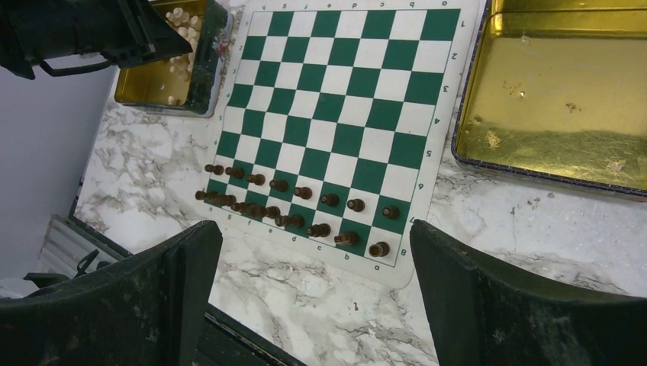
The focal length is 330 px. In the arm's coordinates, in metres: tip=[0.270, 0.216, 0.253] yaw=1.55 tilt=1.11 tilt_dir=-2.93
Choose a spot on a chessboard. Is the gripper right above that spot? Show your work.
Chessboard: at (329, 126)
Where the gripper would land: (415, 237)
Gap right in the picture: about -0.097 m
Gap up in the picture: about 0.139 m
Picture right, in the arm's axes = (cos(yaw), sin(yaw)) = (cos(1.55), sin(1.55)) = (0.021, 1.000)
Picture up, in the arm's axes = (-sin(yaw), cos(yaw)) = (-1.000, 0.021)
Move = gap right * picture right + gap up * picture up = -0.097 * (0.021, 1.000) + 0.139 * (-1.000, 0.021) = (-0.141, -0.094) m
New position = tip + move = (0.270, 0.216) + (-0.141, -0.094) = (0.129, 0.122) m
Distance to move = sqrt((-0.141)^2 + (-0.094)^2) = 0.169 m
Lined up (within 0.02 m)? 0.169 >= 0.02, so no
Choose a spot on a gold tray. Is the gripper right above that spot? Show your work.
Gold tray: at (551, 125)
Where the gripper would land: (415, 237)
Gap right in the picture: about 0.136 m
Gap up in the picture: about 0.102 m
Picture right, in the arm's axes = (cos(yaw), sin(yaw)) = (cos(1.55), sin(1.55)) = (0.021, 1.000)
Picture up, in the arm's axes = (-sin(yaw), cos(yaw)) = (-1.000, 0.021)
Move = gap right * picture right + gap up * picture up = 0.136 * (0.021, 1.000) + 0.102 * (-1.000, 0.021) = (-0.099, 0.138) m
New position = tip + move = (0.270, 0.216) + (-0.099, 0.138) = (0.171, 0.354) m
Distance to move = sqrt((-0.099)^2 + 0.138^2) = 0.170 m
Lined up (within 0.02 m)? 0.170 >= 0.02, so no
